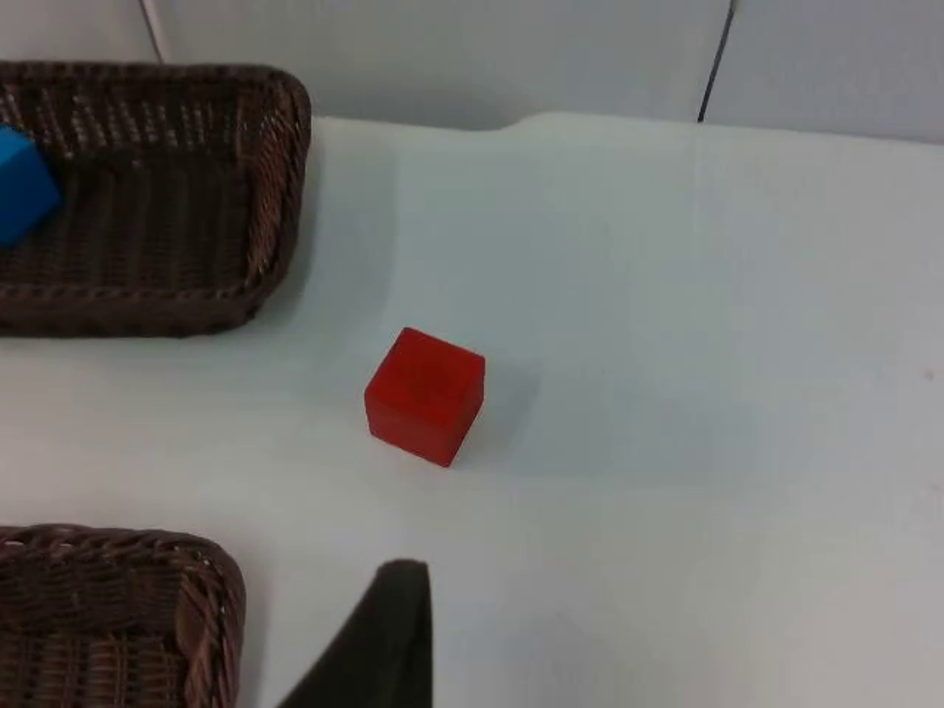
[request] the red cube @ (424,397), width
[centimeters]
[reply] Best guess: 6.1 centimeters.
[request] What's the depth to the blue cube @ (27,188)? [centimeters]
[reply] That's 54.7 centimeters.
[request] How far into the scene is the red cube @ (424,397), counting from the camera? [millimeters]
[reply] The red cube @ (424,397) sits about 466 millimeters away.
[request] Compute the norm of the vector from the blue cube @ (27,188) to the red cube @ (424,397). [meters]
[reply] approx 0.285 meters
